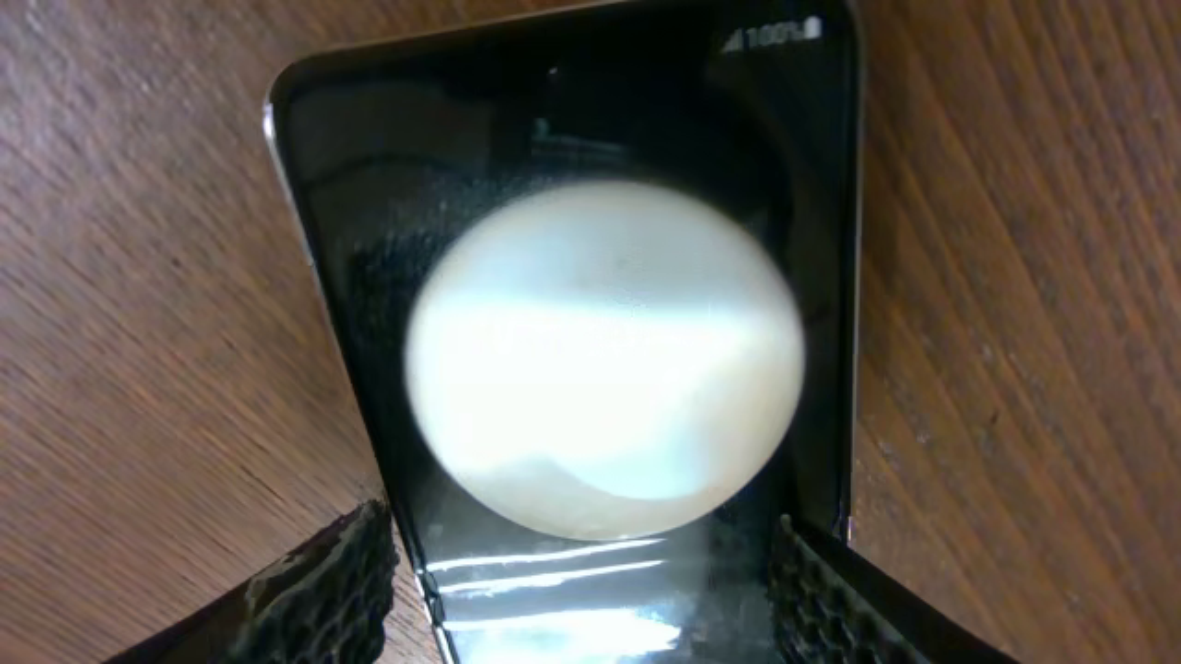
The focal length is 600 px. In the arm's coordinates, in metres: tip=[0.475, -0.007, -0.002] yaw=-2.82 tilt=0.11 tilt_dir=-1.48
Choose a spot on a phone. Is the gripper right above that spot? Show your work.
Phone: pixel (691, 94)
Spot straight below the gripper: (584, 539)
Gap right in the image ≈ 0.013 m
Gap up in the image ≈ 0.066 m
Image right, in the arm's axes = (cos(yaw), sin(yaw)) = (cos(-2.82), sin(-2.82)) = (-0.949, -0.316)
Image up, in the arm's axes = (-sin(yaw), cos(yaw)) = (0.316, -0.949)
Move = gap right * image right + gap up * image up = 0.013 * (-0.949, -0.316) + 0.066 * (0.316, -0.949) = (0.009, -0.067) m
New position = tip + move = (0.475, -0.007) + (0.009, -0.067) = (0.484, -0.074) m
Distance to move = sqrt(0.009^2 + (-0.067)^2) = 0.068 m
Lined up (within 0.02 m)? 0.068 >= 0.02, so no
